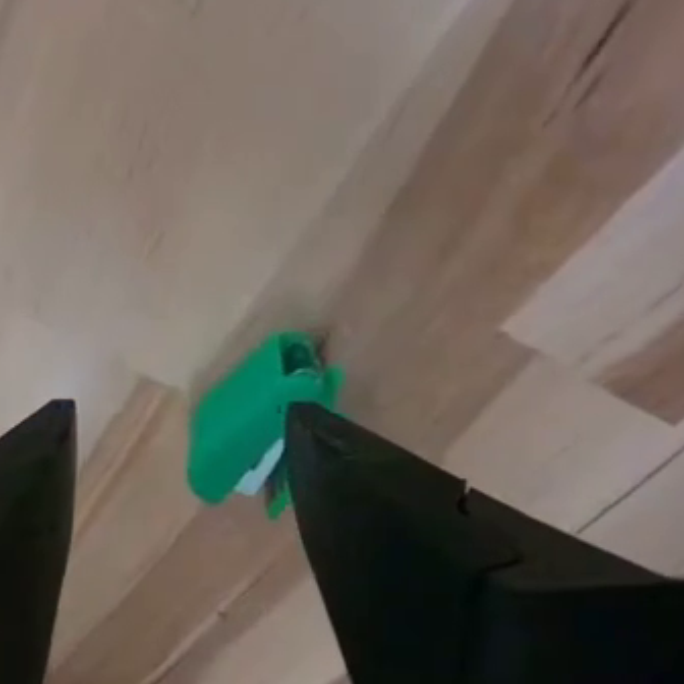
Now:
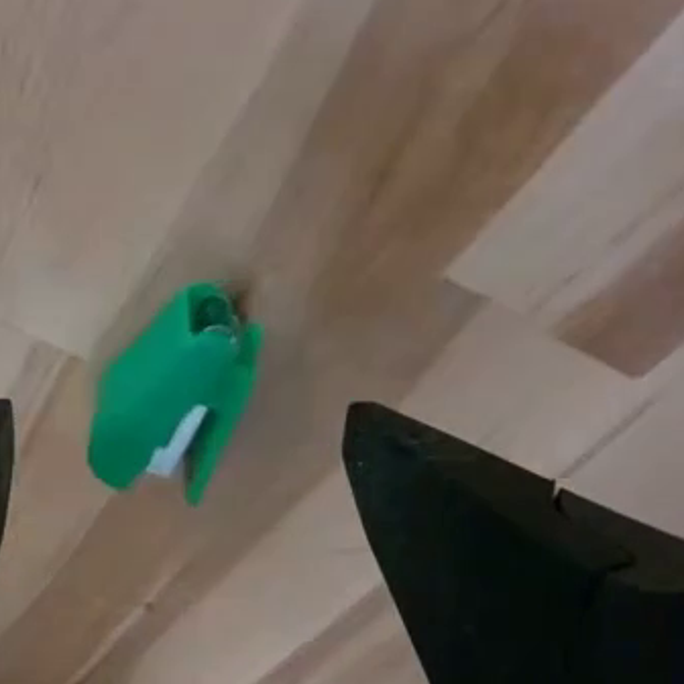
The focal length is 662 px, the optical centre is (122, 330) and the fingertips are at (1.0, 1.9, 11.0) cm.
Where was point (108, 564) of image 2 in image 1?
[190, 573]
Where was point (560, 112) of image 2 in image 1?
[602, 200]
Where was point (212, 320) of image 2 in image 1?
[300, 364]
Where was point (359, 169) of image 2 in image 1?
[427, 243]
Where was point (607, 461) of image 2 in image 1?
[647, 495]
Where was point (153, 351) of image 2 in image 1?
[243, 387]
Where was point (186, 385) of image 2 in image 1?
[274, 417]
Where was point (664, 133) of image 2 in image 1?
out of view
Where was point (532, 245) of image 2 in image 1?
[578, 307]
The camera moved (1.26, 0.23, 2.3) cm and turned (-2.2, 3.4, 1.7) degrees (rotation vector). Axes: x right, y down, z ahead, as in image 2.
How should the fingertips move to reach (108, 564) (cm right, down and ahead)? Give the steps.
In image 1: (190, 573)
Lens distortion: small
Corrected for the turn = (190, 573) rotated by (2.2, -3.4, -1.7) degrees = (157, 542)
Shift in x = 157 − 108 = 49 px
Pixels from centre = 157 − 122 = 35 px
Depth = (focal length × move right − pixels from centre × move ahead) / shift = (662 × 1.26 − 35 × 2.3) / 49 = (834.12 − 80.5) / 49 = 753.62 / 49 = 15.4 cm
Right of the camera = (x − centre x) × depth / focal length = (108 − 122) × 15.4 / 662 = -0.3 cm
Down from the camera = (y − centre y) × depth / focal length = (564 − 330) × 15.4 / 662 = 5.4 cm
Offset = (right, down, depth) − fingertips = (-0.3, 5.4, 15.4) − (1.0, 1.9, 11.0) = (-1.3, 3.5, 4.4) cm
Would the fingertips close on that exact spot? no
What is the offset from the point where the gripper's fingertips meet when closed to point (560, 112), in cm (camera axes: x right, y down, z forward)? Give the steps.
In image 1: (602, 200)
Lens distortion: small
Corrected for the turn = (602, 200) rotated by (2.2, -3.4, -1.7) degrees = (544, 166)
Shift in y = 166 − 112 = 54 px
Pixels from centre = 166 − 330 = -164 px
Depth = (focal length × move down − pixels from centre × move ahead) / shift = (662 × 0.23 − (-164) × 2.3) / 54 = (152.26 − (-377.2)) / 54 = 529.46 / 54 = 9.8 cm
Right of the camera = (x − centre x) × depth / focal length = (560 − 122) × 9.8 / 662 = 6.5 cm
Down from the camera = (y − centre y) × depth / focal length = (112 − 330) × 9.8 / 662 = -3.2 cm
Offset = (right, down, depth) − fingertips = (6.5, -3.2, 9.8) − (1.0, 1.9, 11.0) = (5.5, -5.1, -1.2) cm
Would the fingertips close on that exact spot? no
